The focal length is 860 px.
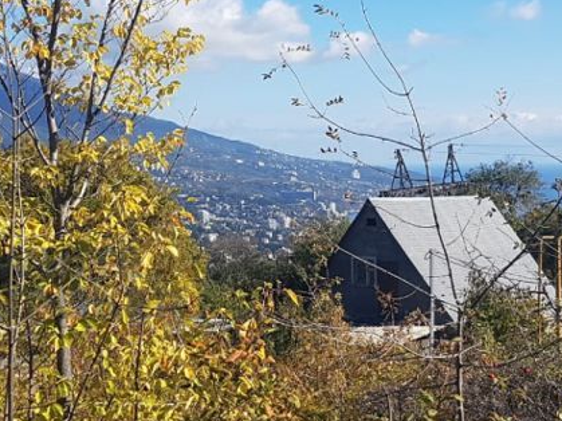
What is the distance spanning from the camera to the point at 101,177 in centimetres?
742

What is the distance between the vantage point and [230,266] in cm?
3323

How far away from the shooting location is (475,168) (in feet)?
139

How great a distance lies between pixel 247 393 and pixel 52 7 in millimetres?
3976

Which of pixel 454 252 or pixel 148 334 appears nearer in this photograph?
pixel 148 334

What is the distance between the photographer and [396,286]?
24075mm

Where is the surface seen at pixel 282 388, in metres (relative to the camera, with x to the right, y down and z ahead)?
(0.01, 1.03, 5.01)

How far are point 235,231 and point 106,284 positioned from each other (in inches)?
2474

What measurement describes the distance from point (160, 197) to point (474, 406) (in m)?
4.80

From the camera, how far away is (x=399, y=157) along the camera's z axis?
524 cm

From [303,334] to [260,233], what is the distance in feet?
178

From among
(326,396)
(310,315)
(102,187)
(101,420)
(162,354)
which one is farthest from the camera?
(310,315)

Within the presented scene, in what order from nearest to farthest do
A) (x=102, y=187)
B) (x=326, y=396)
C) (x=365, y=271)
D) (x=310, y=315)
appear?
(x=102, y=187)
(x=326, y=396)
(x=310, y=315)
(x=365, y=271)

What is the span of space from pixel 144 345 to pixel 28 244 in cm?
93

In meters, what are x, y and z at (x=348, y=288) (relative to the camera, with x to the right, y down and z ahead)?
(2.23, 2.59, 28.35)

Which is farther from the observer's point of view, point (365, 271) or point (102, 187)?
point (365, 271)

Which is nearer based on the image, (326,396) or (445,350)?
(445,350)

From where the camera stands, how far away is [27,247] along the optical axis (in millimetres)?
4912

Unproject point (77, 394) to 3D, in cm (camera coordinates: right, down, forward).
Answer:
(-109, 98, 466)

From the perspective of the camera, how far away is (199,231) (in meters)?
71.0

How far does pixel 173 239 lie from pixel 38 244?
768mm

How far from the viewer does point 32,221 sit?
5.00 meters

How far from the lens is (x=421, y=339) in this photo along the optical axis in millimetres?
8337
